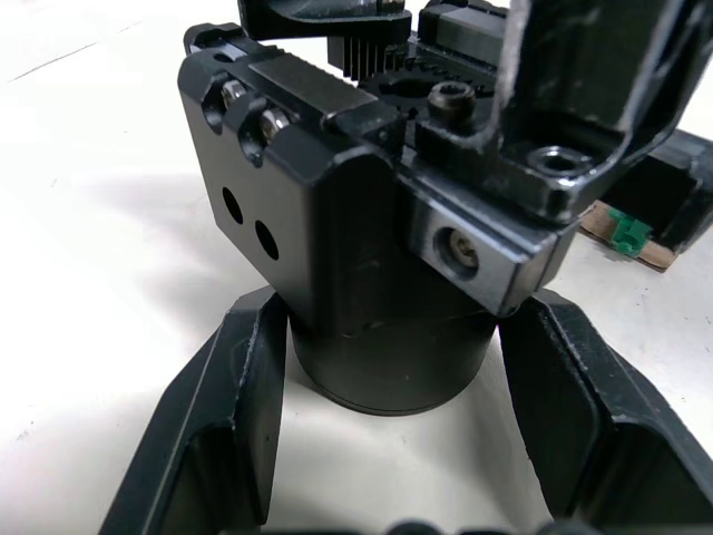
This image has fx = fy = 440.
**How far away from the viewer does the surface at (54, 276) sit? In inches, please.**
approximately 4.8 in

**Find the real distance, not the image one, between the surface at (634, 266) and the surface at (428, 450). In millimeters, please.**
approximately 84 mm

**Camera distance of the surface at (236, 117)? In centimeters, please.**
approximately 6.1 cm

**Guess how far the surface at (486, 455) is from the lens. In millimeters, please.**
approximately 89 mm

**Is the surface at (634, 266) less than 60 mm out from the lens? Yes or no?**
no

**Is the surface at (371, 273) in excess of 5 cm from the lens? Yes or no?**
yes

